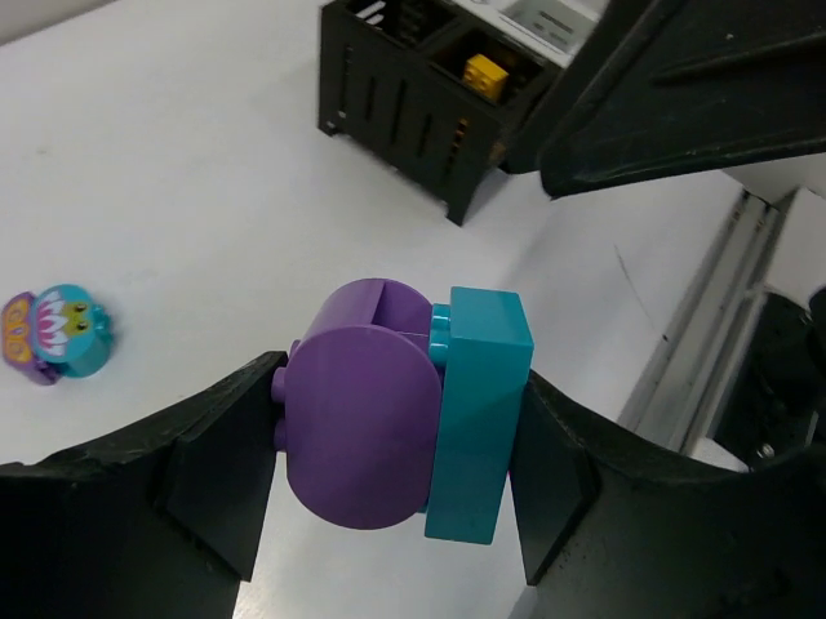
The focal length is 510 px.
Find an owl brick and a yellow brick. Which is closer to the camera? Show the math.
Owl brick: pixel (54, 333), depth ~ 34.8 cm
Yellow brick: pixel (484, 71), depth ~ 44.5 cm
Comparison: 34.8 < 44.5
Closer to the camera: owl brick
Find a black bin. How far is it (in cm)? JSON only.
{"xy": [413, 89], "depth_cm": 41.7}
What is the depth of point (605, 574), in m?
0.071
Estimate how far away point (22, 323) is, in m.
0.348
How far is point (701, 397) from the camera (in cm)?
47.1
